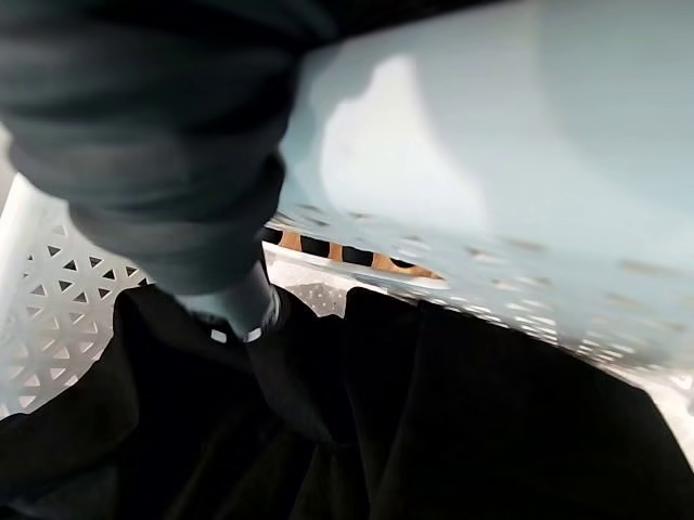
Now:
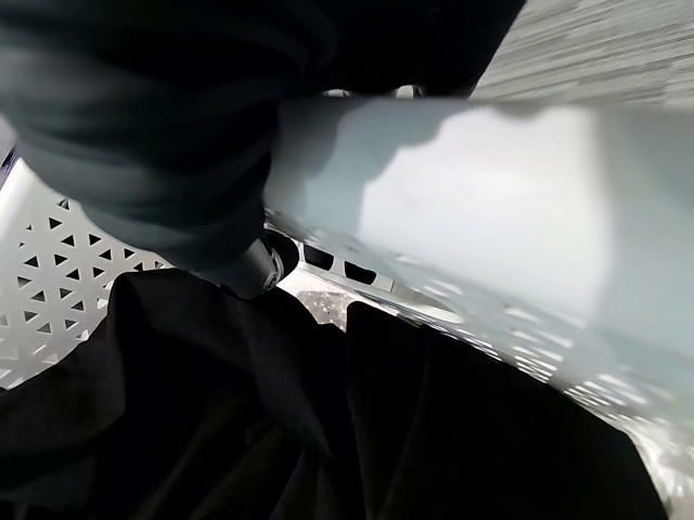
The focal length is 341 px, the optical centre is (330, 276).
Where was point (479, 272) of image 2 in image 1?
moved
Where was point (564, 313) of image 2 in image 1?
moved
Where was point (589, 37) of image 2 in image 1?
out of view
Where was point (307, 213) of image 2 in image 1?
moved
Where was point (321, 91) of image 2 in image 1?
moved
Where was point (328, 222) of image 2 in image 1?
moved
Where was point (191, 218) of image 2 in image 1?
on the gripper
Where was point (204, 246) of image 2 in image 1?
on the gripper
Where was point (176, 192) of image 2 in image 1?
on the gripper
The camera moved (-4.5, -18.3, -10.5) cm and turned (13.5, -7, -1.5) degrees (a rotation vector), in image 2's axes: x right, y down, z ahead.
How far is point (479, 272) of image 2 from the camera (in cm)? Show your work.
In image 1: it moved, so can't triangulate
Estimated depth ≈ 5.8 cm
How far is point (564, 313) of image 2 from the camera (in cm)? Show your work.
In image 1: it moved, so can't triangulate
Estimated depth ≈ 5.4 cm
